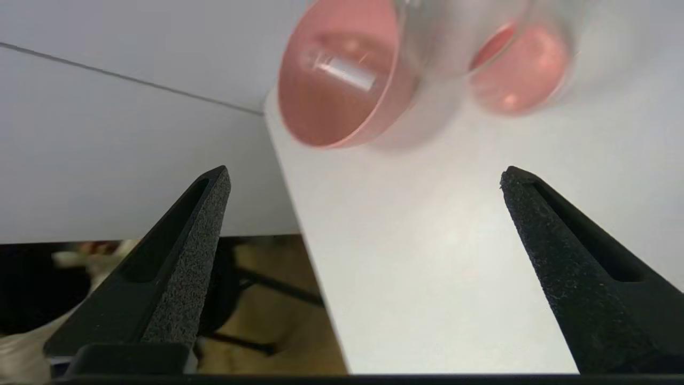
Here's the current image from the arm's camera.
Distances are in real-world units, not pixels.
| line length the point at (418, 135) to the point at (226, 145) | 35.0cm |
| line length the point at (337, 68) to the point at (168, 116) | 26.6cm |
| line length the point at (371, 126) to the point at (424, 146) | 6.8cm |
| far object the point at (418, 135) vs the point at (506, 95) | The point at (418, 135) |
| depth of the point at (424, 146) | 32.7cm |
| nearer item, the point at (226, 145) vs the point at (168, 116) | The point at (168, 116) |
